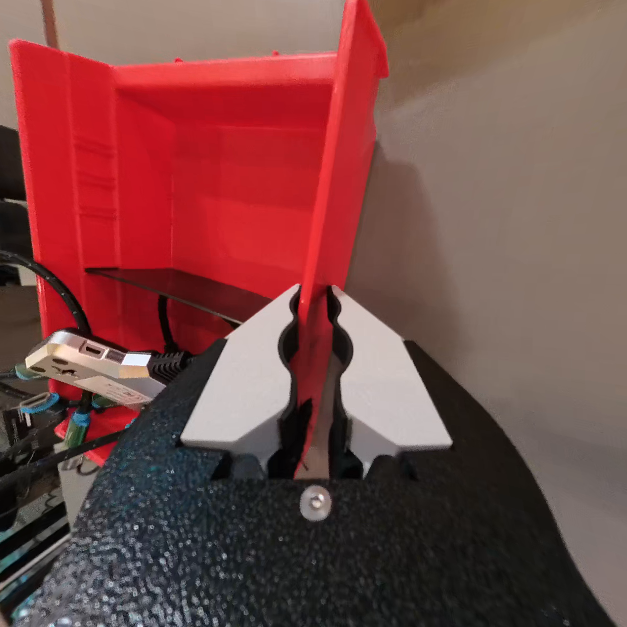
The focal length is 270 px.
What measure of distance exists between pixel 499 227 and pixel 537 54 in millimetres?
90

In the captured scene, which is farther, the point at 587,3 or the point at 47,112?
the point at 47,112

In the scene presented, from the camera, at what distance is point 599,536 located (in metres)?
0.177

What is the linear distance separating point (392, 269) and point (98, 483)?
188mm

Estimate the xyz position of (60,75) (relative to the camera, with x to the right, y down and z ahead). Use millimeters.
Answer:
(-165, -156, 178)

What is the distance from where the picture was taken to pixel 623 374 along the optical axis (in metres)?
0.157

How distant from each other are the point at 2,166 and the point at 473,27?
462 millimetres

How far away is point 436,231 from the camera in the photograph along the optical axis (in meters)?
0.182

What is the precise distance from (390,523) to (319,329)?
111 millimetres

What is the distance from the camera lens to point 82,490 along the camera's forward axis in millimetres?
465

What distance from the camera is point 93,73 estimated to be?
0.621 feet

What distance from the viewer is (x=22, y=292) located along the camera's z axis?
14.55 inches

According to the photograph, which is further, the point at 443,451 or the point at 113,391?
the point at 113,391

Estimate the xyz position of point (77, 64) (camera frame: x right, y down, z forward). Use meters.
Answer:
(-0.157, -0.166, 0.181)

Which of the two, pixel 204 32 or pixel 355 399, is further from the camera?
pixel 204 32

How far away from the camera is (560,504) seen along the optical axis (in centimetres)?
18.2

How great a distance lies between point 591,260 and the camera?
0.154 m

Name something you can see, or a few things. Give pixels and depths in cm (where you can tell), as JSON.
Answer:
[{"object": "black divider", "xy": [185, 282]}, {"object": "black braided cable", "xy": [67, 293]}, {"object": "red bin", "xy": [213, 160], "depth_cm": 23.2}, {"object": "silver HDMI switch", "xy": [88, 359], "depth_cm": 15.4}]
